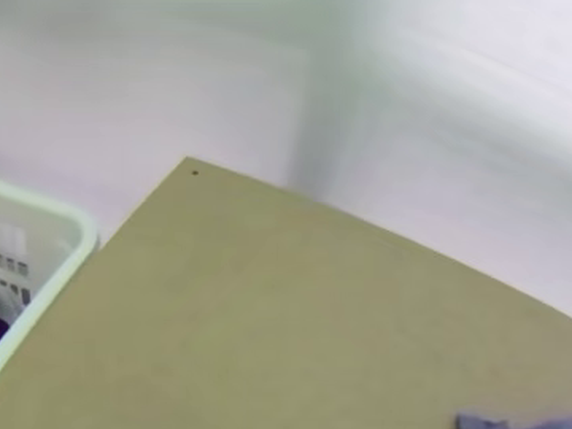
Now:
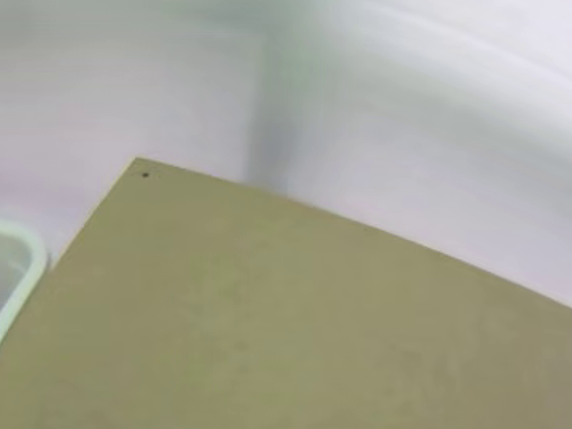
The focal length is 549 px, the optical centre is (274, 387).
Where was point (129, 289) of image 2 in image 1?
[174, 272]
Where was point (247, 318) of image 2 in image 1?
[284, 307]
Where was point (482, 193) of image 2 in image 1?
[506, 215]
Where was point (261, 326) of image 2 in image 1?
[298, 315]
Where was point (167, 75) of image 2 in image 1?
[221, 83]
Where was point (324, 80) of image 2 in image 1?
[368, 98]
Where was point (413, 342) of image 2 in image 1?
[439, 343]
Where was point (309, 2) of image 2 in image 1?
[359, 24]
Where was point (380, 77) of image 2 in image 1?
[419, 99]
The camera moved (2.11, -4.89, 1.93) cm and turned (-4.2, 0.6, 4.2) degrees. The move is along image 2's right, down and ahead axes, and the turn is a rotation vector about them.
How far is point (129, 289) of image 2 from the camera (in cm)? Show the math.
Same point in image 1: (174, 272)
Lens distortion: small
Without the rotation = (174, 272) rotated by (4.2, -0.6, -4.2) degrees = (156, 237)
Parallax in y = 237 - 289 = -52 px
Pixels from centre = 237 - 387 = -150 px
Depth = (focal length · move down - pixels from centre · move ahead) / parallax = (549 · (-4.89) - (-150) · 1.93) / (-52) = (-2684.61 - (-289.5)) / (-52) = -2395.11 / (-52) = 46.1 cm
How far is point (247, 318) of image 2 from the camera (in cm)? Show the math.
Same point in image 1: (284, 307)
Lens distortion: small
Without the rotation = (284, 307) rotated by (4.2, -0.6, -4.2) degrees = (271, 265)
Parallax in y = 265 - 318 = -53 px
Pixels from centre = 265 - 387 = -122 px
Depth = (focal length · move down - pixels from centre · move ahead) / parallax = (549 · (-4.89) - (-122) · 1.93) / (-53) = (-2684.61 - (-235.46)) / (-53) = -2449.15 / (-53) = 46.2 cm
